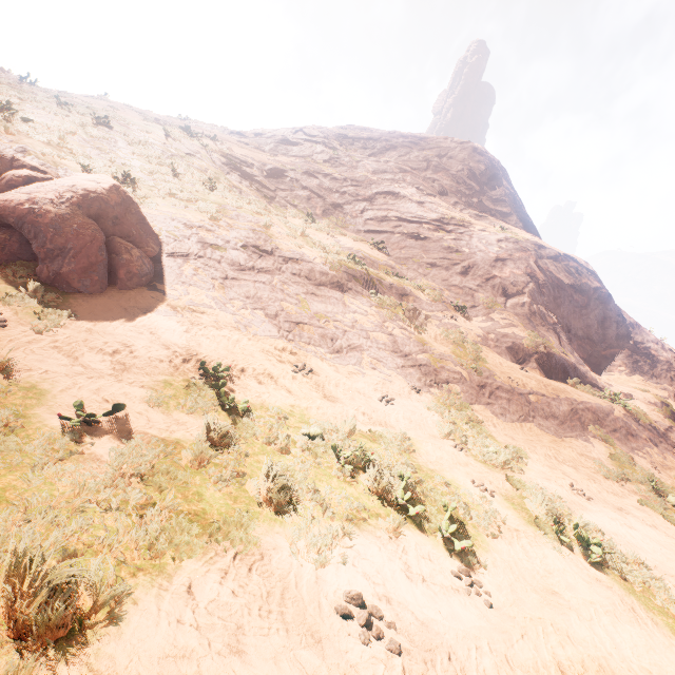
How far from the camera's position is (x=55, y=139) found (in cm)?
1341

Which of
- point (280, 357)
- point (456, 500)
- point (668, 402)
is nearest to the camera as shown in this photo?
point (456, 500)

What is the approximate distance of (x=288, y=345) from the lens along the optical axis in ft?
35.2

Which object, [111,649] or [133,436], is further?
[133,436]

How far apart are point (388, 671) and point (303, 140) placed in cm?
3781

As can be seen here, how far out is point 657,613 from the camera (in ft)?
18.5

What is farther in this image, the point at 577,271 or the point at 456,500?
the point at 577,271

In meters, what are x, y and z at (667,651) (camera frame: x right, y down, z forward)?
(4.81, 4.58, 4.92)

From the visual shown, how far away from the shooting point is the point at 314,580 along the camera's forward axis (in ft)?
12.6

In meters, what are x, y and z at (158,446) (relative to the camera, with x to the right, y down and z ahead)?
(-2.80, 1.71, 5.28)

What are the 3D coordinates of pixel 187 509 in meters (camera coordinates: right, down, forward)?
(-1.89, 2.17, 4.24)

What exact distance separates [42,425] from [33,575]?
312cm

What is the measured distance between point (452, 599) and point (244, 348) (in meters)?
7.31

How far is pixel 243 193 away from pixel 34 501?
19.7 m

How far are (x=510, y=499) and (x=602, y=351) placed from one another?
22447 mm

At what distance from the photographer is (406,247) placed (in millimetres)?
21781

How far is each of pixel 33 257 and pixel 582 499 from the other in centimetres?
1588

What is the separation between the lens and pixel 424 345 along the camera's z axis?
543 inches

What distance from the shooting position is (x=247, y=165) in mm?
23516

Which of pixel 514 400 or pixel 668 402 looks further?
pixel 668 402

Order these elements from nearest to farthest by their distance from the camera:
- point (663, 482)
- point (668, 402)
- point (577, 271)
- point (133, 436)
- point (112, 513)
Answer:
point (112, 513) < point (133, 436) < point (663, 482) < point (668, 402) < point (577, 271)

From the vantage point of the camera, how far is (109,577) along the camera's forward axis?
2775 mm

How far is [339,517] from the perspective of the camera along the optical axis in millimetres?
5156
